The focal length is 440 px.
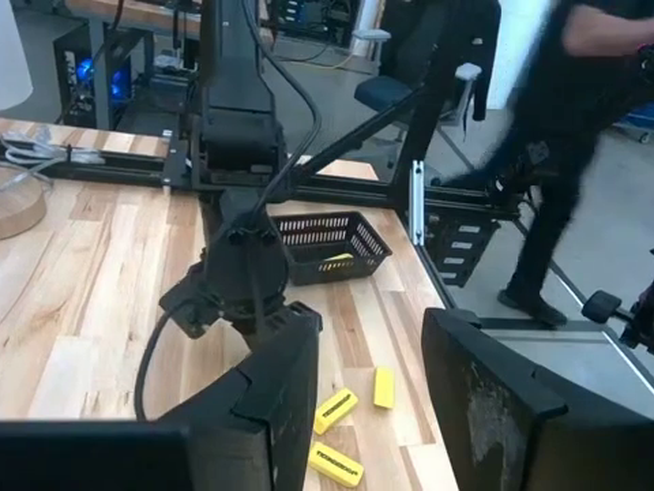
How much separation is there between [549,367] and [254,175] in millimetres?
1932

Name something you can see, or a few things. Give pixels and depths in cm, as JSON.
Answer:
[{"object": "person", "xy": [564, 152], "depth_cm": 83.6}]

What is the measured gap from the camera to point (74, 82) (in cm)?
238.9

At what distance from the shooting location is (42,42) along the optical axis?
10.642 ft

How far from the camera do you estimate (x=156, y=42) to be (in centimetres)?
309.9

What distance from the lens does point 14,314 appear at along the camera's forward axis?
489 millimetres

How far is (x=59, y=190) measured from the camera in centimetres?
68.6

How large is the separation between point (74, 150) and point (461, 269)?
0.790 m

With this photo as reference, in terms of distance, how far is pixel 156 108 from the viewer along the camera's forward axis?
2.718 meters

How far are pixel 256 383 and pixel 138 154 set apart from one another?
2.675ft

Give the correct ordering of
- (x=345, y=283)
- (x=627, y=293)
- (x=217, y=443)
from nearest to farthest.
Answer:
(x=217, y=443), (x=345, y=283), (x=627, y=293)

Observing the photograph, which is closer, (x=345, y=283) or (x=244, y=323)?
(x=244, y=323)

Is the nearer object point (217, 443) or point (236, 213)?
point (217, 443)

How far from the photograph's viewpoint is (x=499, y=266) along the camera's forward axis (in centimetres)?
245.8

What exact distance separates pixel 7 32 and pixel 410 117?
599 millimetres

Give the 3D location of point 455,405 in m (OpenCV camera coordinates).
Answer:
(0.025, 0.031, 0.084)

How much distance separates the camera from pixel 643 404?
5.983 feet

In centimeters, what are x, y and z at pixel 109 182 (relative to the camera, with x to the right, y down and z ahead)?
(-35.7, -10.4, 73.0)
